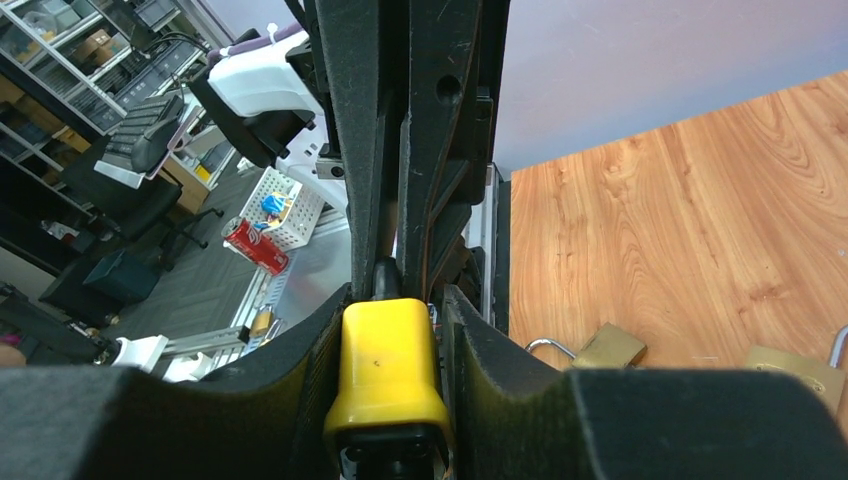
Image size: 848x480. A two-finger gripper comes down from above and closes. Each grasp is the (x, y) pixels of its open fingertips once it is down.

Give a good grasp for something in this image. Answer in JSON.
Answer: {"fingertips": [[572, 368], [650, 341]]}

